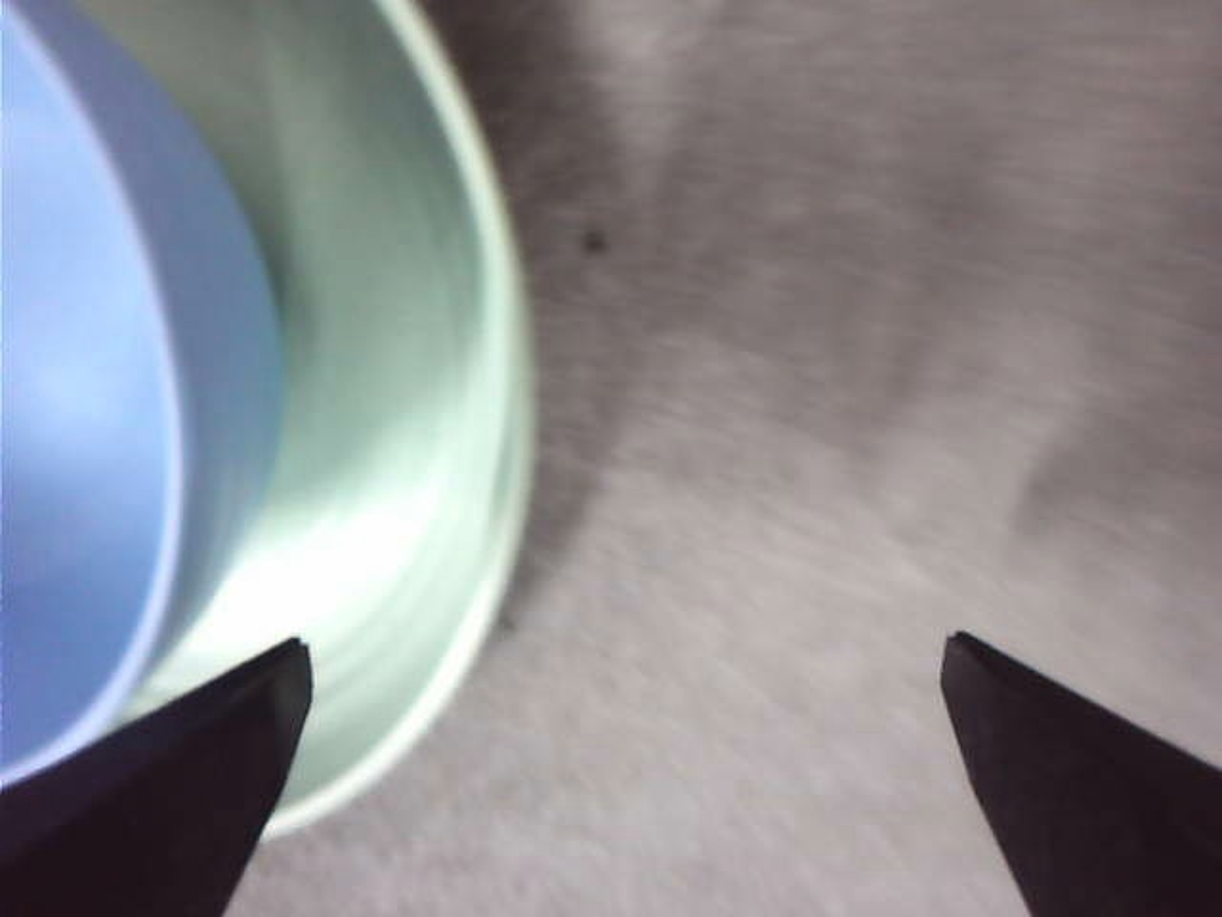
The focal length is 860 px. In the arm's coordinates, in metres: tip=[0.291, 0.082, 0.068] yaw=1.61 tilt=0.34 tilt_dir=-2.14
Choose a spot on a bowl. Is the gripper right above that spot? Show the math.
Bowl: pixel (86, 423)
Spot straight below the gripper: (691, 576)
Gap right in the image ≈ -0.124 m
Gap up in the image ≈ 0.025 m
Image right, in the arm's axes = (cos(yaw), sin(yaw)) = (cos(1.61), sin(1.61)) = (-0.039, 0.999)
Image up, in the arm's axes = (-sin(yaw), cos(yaw)) = (-0.999, -0.039)
Move = gap right · image right + gap up · image up = -0.124 · (-0.039, 0.999) + 0.025 · (-0.999, -0.039) = (-0.020, -0.125) m
Goal = tip + move = (0.291, 0.082) + (-0.020, -0.125) = (0.271, -0.043) m
Length of the move = √((-0.020)² + (-0.125)²) = 0.127 m
Lined up (within 0.02 m)? 0.127 ≥ 0.02, so no
